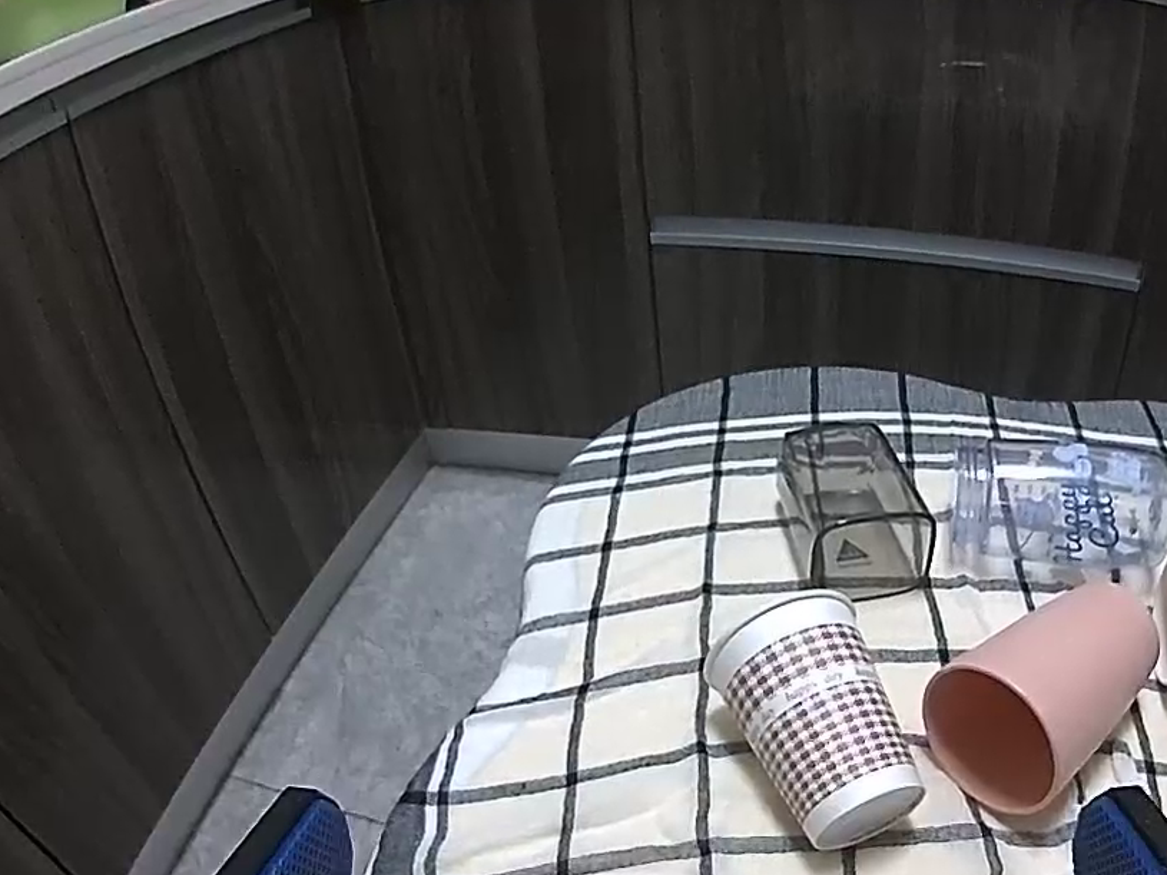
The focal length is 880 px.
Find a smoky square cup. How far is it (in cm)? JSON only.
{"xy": [855, 513], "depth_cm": 42.8}
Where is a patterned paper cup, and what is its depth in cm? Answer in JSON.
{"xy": [816, 721], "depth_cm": 33.5}
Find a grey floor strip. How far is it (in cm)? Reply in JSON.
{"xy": [380, 606], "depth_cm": 112.3}
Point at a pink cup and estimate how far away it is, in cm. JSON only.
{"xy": [1031, 699], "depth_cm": 31.8}
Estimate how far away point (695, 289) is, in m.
1.040
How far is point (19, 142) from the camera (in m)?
0.488
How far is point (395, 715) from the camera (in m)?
0.992
